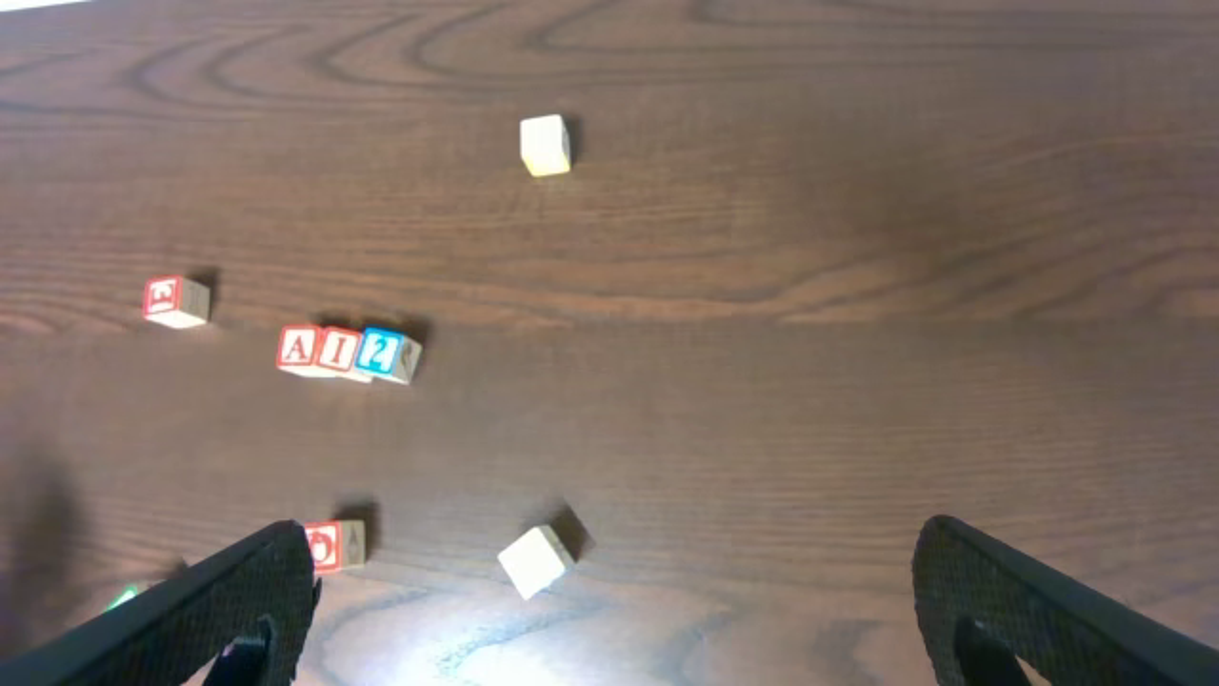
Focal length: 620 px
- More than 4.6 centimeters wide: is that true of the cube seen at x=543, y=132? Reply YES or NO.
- NO.
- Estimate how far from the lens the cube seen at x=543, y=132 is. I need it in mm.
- The camera is 445 millimeters from the cube seen at x=543, y=132.
